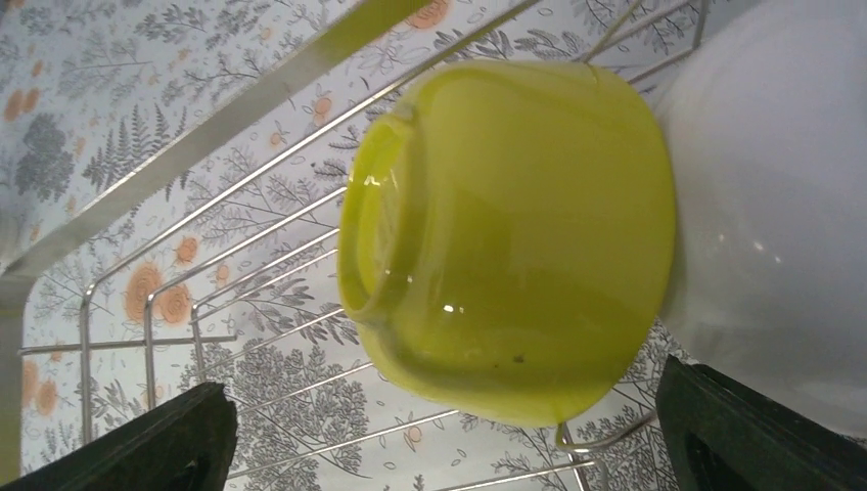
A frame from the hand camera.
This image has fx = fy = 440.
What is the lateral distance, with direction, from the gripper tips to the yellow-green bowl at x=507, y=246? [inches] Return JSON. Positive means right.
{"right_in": 0.5}
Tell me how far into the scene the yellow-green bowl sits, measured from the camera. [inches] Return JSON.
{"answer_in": 3.6}
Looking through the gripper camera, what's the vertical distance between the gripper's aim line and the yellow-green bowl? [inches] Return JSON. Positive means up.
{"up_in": 1.3}
